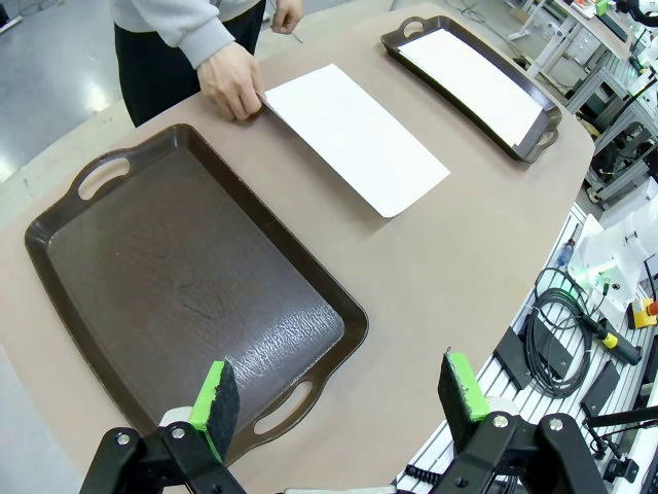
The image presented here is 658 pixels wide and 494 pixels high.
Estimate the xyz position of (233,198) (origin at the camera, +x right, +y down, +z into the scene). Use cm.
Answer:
(-12.5, -7.2, 47.5)

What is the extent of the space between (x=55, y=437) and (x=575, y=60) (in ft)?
12.692

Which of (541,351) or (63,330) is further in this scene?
(541,351)

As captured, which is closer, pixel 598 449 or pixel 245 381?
pixel 245 381

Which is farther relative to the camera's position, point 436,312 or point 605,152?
point 605,152

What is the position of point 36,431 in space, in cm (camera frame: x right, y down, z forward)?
(-36.9, 22.6, 32.3)

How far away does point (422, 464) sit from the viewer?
532mm

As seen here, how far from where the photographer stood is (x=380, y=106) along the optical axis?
609mm

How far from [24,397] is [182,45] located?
1.744 feet

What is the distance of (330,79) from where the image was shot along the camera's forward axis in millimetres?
612

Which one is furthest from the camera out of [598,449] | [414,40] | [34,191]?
[34,191]

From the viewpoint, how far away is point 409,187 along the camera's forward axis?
0.553m

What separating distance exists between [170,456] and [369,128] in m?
0.571

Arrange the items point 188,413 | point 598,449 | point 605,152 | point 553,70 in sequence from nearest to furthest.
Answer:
point 188,413
point 598,449
point 605,152
point 553,70

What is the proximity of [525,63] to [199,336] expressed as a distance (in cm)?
285.7

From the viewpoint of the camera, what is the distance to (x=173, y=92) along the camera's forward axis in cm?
69.8

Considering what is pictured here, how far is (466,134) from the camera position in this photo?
2.077 ft

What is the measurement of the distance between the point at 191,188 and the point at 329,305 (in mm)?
238

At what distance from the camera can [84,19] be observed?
163.2 cm

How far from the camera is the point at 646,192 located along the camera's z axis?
1388 millimetres

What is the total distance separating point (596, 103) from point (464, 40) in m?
2.227

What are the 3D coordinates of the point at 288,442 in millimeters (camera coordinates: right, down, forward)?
(-46, 216, 386)

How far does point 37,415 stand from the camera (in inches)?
12.76
